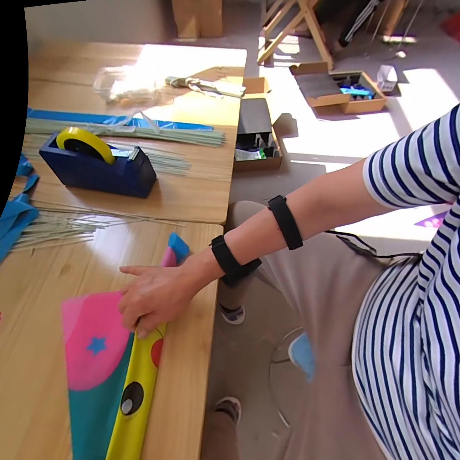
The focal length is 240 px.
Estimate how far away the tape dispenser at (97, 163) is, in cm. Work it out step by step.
Endpoints: (41, 147), (154, 183)
Actual span: about 25.0 cm
Span in pixels = sqrt((154 - 41)^2 + (183 - 147)^2) = 119 px
Depth = focal length * actual span / span in pixels = 240 * 25.0 / 119 = 50.4 cm
